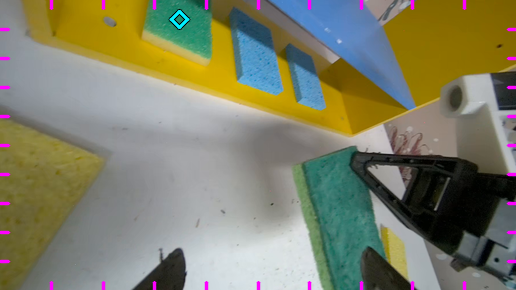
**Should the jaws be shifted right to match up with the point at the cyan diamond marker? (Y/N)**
N

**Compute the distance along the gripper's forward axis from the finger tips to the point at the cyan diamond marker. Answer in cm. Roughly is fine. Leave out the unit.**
19

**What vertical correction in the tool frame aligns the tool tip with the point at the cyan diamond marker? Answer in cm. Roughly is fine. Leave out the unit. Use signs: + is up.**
11

